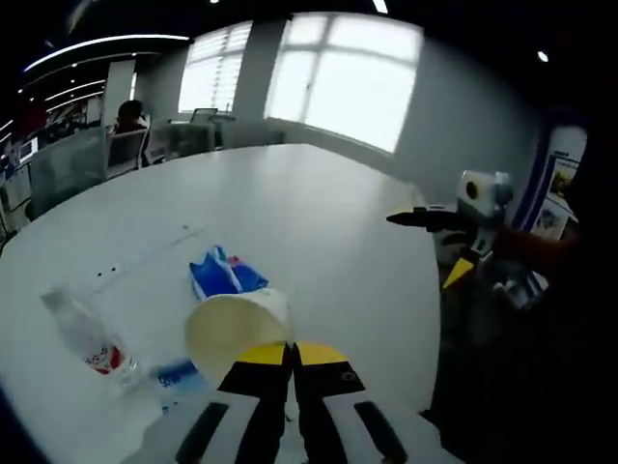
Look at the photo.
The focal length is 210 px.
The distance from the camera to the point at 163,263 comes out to one foot.
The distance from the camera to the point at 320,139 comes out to seven feet.
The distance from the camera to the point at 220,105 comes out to nine feet.
